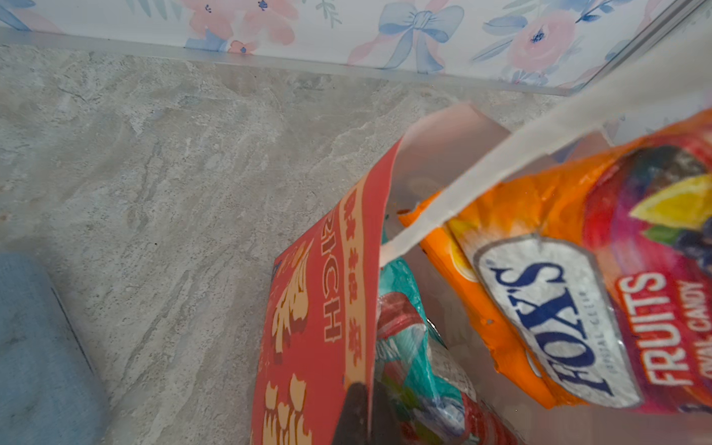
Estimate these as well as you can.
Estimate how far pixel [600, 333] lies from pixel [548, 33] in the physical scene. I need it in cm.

approximately 67.3 cm

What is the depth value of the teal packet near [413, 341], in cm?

approximately 14.9 cm

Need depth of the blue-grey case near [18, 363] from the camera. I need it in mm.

approximately 249 mm

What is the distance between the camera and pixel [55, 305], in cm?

approximately 27.4 cm

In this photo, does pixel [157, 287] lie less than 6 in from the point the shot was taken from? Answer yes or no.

no

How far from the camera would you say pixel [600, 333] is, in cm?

approximately 10.6 cm

